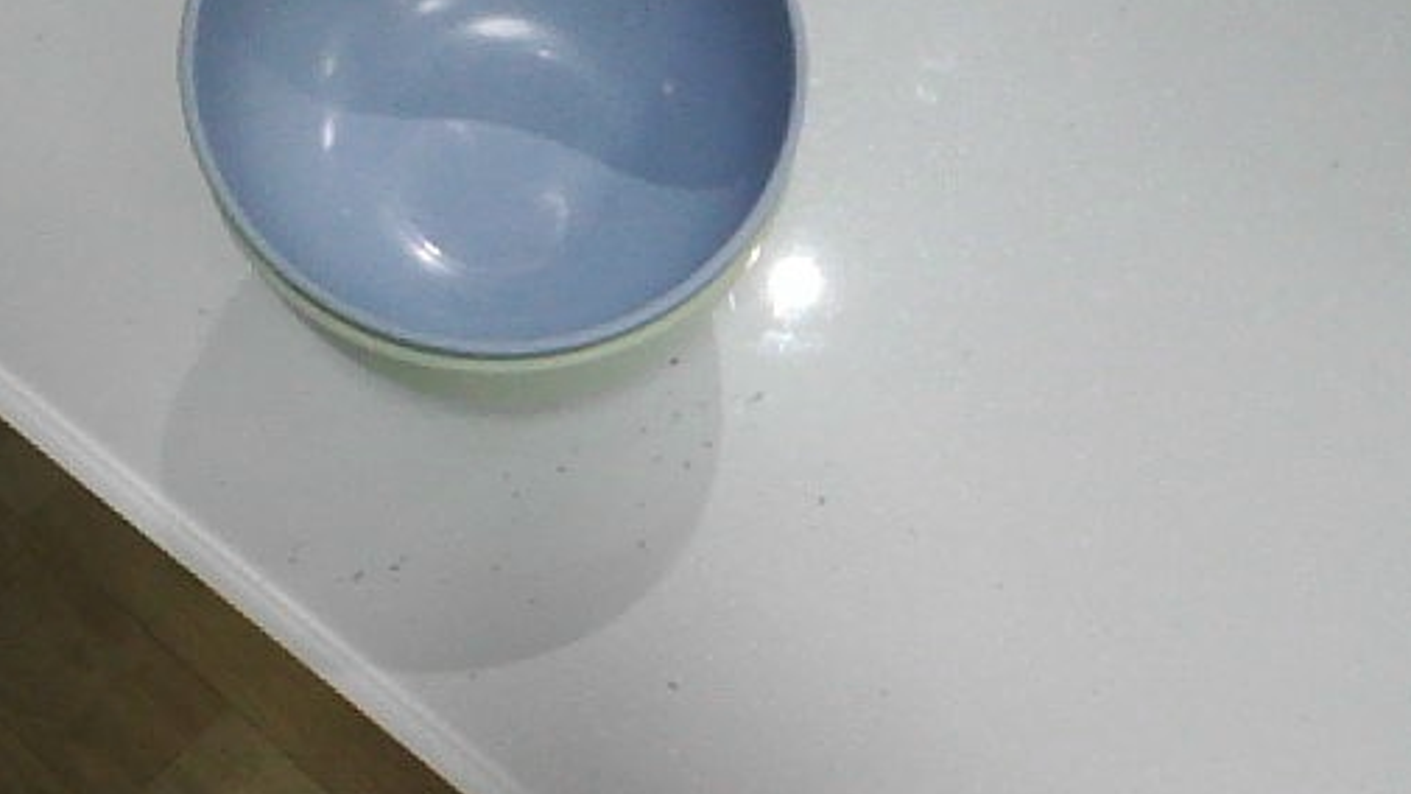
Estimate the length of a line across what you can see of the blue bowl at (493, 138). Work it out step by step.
True size ~ 12.8 cm
Edges: (194, 142), (794, 142)
Apparent size = 794 - 194 = 600 px
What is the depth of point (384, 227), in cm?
35.5
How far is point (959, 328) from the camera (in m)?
0.36
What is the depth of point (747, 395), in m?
0.35
